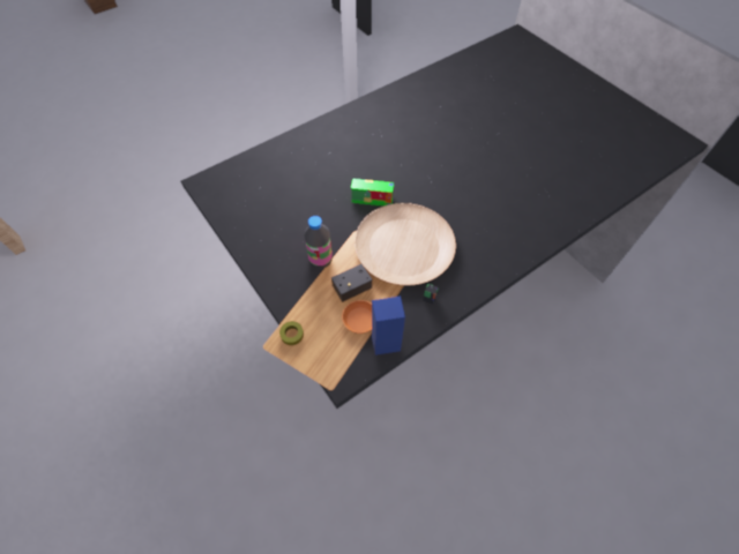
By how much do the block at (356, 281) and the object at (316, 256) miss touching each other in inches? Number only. 2.3
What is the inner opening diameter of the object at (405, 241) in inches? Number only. 10.4
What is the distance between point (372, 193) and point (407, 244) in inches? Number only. 6.9
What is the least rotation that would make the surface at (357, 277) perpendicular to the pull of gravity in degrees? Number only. 2
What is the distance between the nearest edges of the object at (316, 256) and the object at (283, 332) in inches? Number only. 6.6
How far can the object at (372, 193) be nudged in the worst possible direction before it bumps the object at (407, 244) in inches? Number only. 0.5
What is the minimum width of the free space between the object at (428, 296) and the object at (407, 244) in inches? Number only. 0.8
